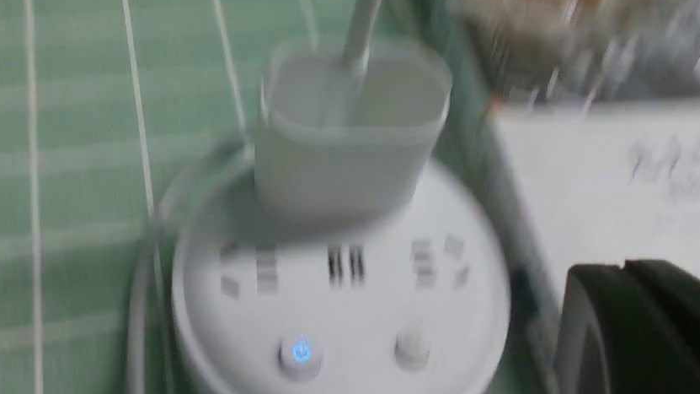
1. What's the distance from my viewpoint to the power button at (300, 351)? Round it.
I'd say 29 cm.
